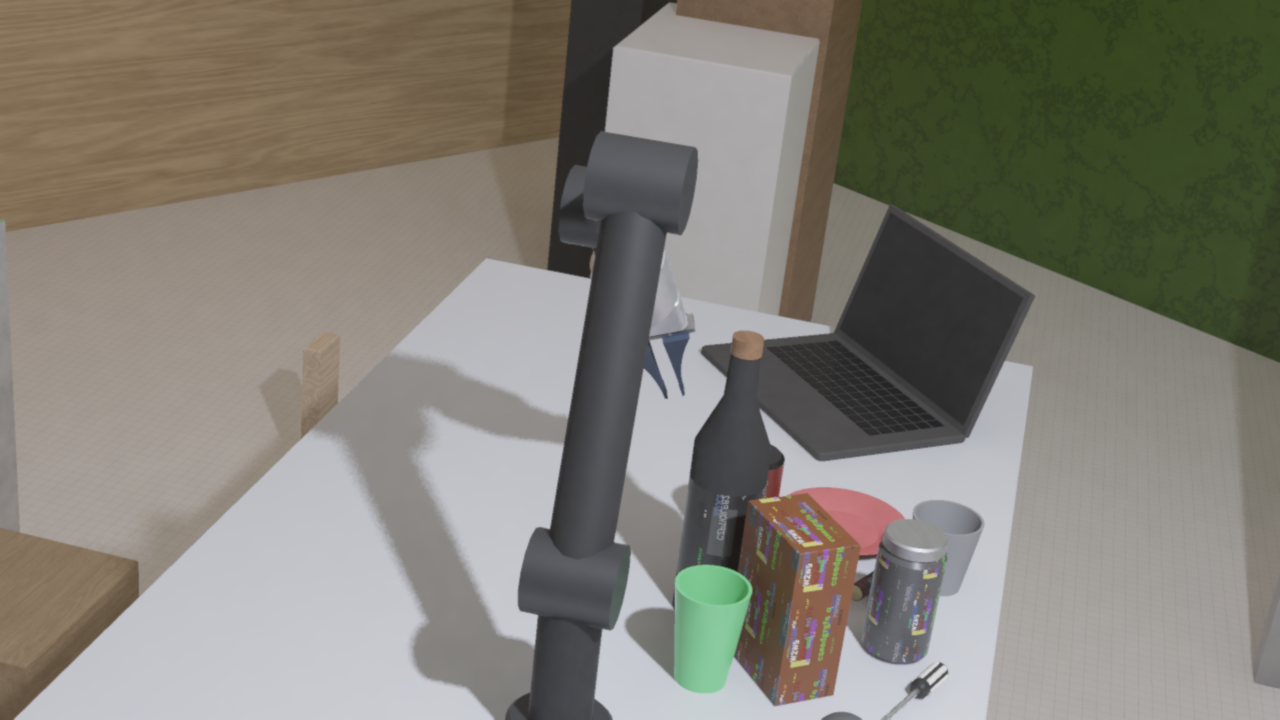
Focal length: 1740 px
Operator: Tell me how far into the scene the laptop at pixel [894, 351] sits, measured from the camera.
[A] 2.30 m
[B] 4.30 m
Robot: A
Operator: From the cup at pixel [707, 625], how far is the laptop at pixel [894, 351]?
[A] 0.50 m
[B] 0.81 m
Robot: B
Operator: Camera distance of the box at pixel [795, 597]?
[A] 3.38 m
[B] 1.57 m
Robot: B
Operator: What's the distance from my viewpoint to the cup at pixel [707, 625]?
[A] 4.67 m
[B] 8.02 m
[C] 2.72 m
[D] 1.58 m
Robot: D
Operator: Is the bottle at pixel [727, 465] more in the foreground than the spot at pixel [6, 698]?
[A] No
[B] Yes
Robot: B
